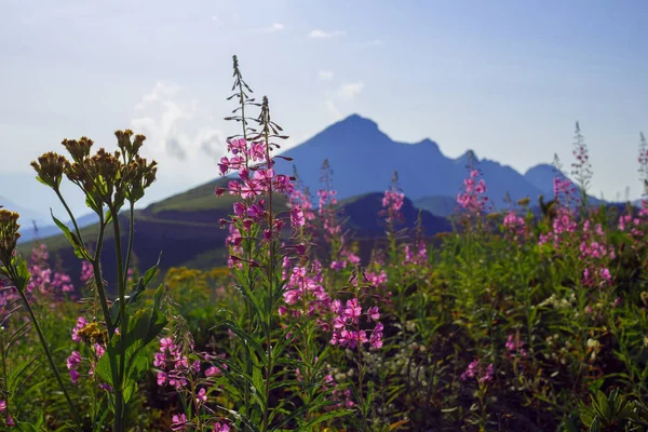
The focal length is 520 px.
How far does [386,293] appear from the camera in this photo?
655 cm

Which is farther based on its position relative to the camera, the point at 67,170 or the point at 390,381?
the point at 390,381

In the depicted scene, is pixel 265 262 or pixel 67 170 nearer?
pixel 67 170

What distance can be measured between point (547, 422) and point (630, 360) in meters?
0.97

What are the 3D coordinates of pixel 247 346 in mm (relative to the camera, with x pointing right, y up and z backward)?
(-406, -693, -2773)

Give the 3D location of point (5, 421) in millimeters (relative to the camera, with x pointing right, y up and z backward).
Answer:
(-1699, -1099, -2781)

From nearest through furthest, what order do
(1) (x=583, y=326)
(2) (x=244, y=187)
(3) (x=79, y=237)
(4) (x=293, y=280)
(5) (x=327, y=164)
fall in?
(3) (x=79, y=237) → (2) (x=244, y=187) → (4) (x=293, y=280) → (1) (x=583, y=326) → (5) (x=327, y=164)

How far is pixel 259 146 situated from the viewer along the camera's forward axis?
2641 mm

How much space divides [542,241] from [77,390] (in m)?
6.74

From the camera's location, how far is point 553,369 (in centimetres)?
536

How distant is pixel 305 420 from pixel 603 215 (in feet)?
25.7

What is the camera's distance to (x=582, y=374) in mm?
5059

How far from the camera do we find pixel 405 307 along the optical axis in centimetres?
618

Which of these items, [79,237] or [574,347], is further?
[574,347]

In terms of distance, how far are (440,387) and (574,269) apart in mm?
2158

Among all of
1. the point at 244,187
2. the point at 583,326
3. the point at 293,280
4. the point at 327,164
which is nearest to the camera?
the point at 244,187

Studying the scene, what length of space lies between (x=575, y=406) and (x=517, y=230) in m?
3.32

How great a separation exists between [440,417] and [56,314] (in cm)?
614

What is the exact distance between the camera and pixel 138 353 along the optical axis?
2168mm

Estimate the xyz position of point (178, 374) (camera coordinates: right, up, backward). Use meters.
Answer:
(-0.81, -0.88, -2.89)

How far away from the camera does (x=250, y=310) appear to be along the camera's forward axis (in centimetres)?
305

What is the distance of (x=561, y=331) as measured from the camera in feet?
19.3

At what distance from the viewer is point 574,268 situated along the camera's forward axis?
19.7ft
